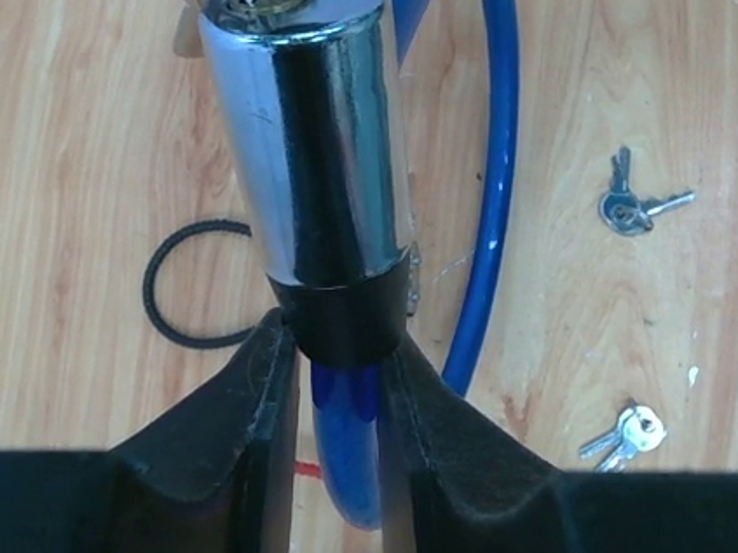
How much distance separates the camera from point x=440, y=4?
The camera is 13.5 inches from point x=440, y=4.

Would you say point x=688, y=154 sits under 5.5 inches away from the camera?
no

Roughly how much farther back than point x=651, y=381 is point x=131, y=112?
Roughly 3.3 inches.

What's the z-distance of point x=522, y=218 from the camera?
I'd estimate 12.8 inches.

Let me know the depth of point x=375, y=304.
That's 4.4 inches.

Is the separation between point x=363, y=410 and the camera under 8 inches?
yes

